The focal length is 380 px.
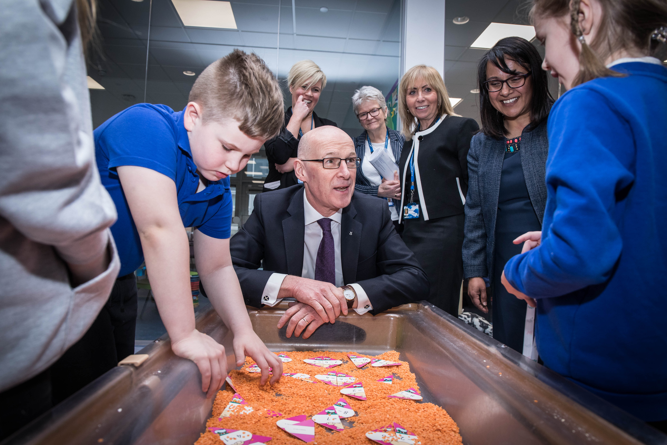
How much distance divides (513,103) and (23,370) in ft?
5.88

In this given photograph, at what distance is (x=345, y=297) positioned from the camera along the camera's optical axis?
1236mm

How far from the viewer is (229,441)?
69 cm

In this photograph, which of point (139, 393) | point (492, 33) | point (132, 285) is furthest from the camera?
point (492, 33)

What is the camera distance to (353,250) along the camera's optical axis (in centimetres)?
157

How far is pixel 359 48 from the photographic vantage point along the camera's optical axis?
436cm

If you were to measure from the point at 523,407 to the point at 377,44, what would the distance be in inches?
171

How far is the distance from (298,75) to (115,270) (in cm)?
214

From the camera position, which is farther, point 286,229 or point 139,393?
point 286,229

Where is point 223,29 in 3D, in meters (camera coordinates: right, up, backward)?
(-1.20, 2.10, -4.18)

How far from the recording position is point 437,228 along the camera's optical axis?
6.43 ft

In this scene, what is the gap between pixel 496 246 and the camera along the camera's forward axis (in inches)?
62.9

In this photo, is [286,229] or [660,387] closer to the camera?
[660,387]

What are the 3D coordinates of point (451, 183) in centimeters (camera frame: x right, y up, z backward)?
(61, 20, -198)

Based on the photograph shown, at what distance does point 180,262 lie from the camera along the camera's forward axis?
75cm

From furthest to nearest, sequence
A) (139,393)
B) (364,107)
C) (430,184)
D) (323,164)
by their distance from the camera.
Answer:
1. (364,107)
2. (430,184)
3. (323,164)
4. (139,393)

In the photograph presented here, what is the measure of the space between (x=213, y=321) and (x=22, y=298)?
2.22ft

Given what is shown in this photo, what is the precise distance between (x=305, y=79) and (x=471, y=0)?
2.62m

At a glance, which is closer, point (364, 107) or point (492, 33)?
point (364, 107)

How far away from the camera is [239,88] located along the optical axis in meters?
0.83

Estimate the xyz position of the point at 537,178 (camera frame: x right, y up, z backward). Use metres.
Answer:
(0.77, 0.17, -1.46)

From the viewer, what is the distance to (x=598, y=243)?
0.60 metres

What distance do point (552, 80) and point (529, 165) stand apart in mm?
3571
